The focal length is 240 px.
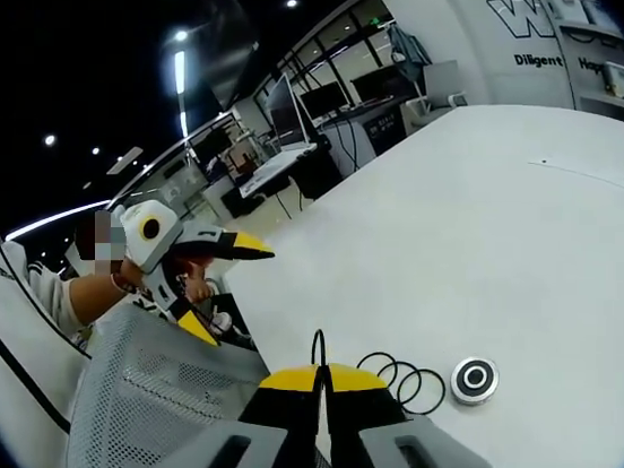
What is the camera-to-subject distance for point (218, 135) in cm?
324.8

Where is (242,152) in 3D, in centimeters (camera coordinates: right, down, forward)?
(-137.5, -164.6, 445.6)

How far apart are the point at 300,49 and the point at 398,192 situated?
474.1 centimetres

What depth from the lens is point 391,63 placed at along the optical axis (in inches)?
103.63

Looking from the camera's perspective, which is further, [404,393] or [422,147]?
[422,147]

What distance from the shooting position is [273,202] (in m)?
3.431

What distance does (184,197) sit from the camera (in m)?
4.784

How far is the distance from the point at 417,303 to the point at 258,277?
0.308 meters

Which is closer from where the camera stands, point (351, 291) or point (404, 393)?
point (404, 393)

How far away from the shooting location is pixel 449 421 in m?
0.122

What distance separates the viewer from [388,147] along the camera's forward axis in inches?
82.89

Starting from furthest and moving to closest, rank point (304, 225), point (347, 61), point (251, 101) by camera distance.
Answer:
point (251, 101), point (347, 61), point (304, 225)

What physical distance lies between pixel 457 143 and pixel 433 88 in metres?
1.827

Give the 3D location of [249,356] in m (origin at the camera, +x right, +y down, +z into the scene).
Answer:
(-0.085, 0.163, 0.284)

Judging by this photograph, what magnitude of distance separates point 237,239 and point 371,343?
185mm

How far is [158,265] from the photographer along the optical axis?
0.242 m

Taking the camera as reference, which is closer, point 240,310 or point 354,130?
point 240,310

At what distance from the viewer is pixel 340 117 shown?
2.222m

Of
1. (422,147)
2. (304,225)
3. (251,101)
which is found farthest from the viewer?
(251,101)

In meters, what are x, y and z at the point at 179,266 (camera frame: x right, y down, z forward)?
(-0.179, 0.040, 0.286)

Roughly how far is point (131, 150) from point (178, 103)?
1.256m

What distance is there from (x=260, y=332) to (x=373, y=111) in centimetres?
210.3

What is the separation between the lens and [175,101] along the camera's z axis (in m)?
3.326
